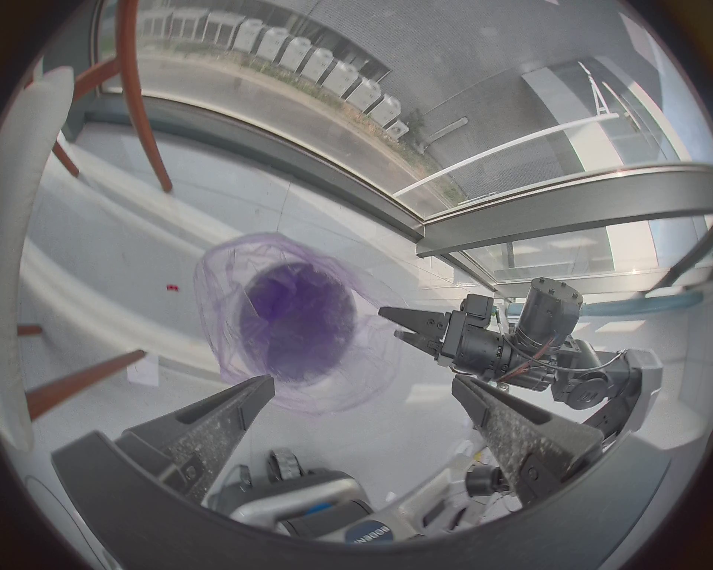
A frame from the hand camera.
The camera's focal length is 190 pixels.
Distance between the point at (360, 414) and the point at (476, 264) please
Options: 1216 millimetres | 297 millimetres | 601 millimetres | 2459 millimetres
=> 1216 millimetres
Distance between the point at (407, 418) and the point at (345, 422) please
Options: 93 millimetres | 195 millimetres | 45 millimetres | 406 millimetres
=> 406 millimetres
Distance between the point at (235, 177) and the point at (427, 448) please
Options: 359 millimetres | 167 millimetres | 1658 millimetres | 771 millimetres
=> 1658 millimetres
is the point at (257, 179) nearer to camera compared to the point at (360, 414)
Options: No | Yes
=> Yes
